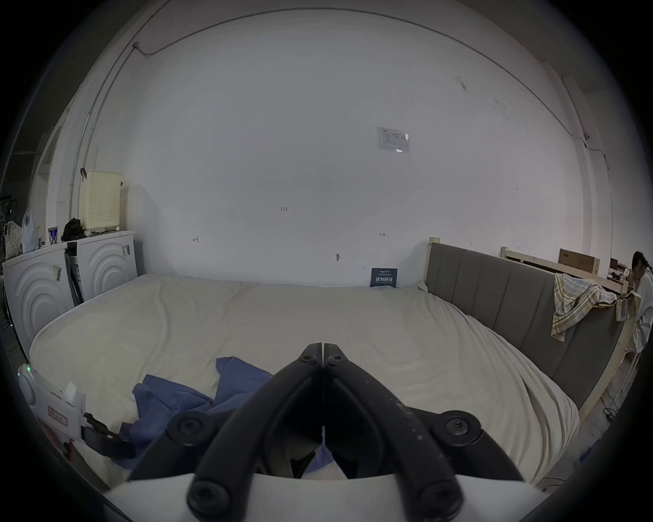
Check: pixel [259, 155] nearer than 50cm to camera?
Nope

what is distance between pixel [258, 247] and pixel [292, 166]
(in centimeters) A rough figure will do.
55cm

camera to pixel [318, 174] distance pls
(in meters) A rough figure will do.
1.08m

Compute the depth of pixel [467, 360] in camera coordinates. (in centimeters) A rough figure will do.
42cm

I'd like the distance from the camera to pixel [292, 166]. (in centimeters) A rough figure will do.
107cm

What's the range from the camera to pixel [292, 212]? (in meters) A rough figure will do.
1.12m

